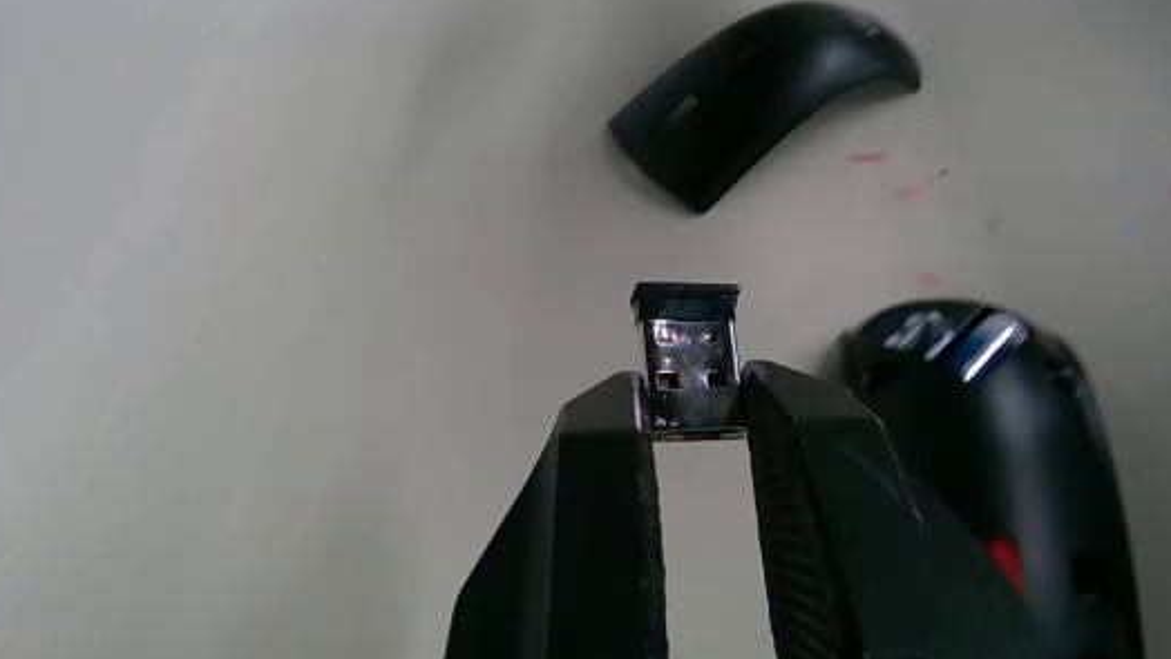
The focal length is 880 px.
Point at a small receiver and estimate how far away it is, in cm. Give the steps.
Position in the image: (689, 358)
Edge pixels: (685, 285), (690, 439)
Span in pixels = sqrt((690 - 685)**2 + (439 - 285)**2) = 154 px
Real span ~ 1.8 cm
Depth = focal length * real span / span in pixels = 880 * 1.8 / 154 = 10.3 cm
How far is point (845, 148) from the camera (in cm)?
28.9
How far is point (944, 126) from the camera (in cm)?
28.9
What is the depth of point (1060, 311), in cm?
23.9
